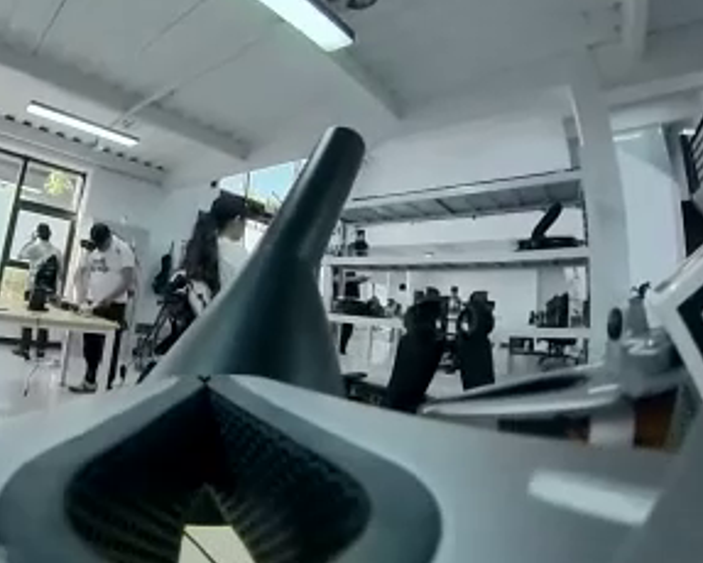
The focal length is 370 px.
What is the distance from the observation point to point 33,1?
1.200 meters

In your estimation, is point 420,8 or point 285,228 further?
point 420,8

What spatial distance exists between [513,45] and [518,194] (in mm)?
955

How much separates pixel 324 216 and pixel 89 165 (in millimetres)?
4628

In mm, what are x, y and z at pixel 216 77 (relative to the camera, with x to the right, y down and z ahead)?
(-930, -1545, 2387)

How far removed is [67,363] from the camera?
251.7cm

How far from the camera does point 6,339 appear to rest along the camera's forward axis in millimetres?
2956

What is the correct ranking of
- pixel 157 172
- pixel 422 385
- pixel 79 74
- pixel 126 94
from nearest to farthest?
pixel 422 385
pixel 79 74
pixel 126 94
pixel 157 172

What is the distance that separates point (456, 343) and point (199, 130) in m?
2.903

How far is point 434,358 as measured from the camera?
1.745m

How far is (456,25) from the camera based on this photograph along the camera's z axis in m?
2.011

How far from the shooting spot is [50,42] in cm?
161.4

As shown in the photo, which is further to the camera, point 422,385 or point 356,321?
point 356,321

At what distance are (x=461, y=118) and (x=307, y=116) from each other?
1306mm

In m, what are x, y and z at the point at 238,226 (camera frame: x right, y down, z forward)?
(-0.476, -0.231, 1.559)

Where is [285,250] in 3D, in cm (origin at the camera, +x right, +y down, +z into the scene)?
(-3.8, -1.8, 22.2)

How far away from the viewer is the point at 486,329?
1807 mm

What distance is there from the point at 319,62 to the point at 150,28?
1145 millimetres

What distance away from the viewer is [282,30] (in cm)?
194.5

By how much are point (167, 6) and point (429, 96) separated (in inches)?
81.98

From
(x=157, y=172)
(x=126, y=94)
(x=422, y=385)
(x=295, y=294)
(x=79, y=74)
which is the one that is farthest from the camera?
(x=157, y=172)

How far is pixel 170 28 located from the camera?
5.741ft
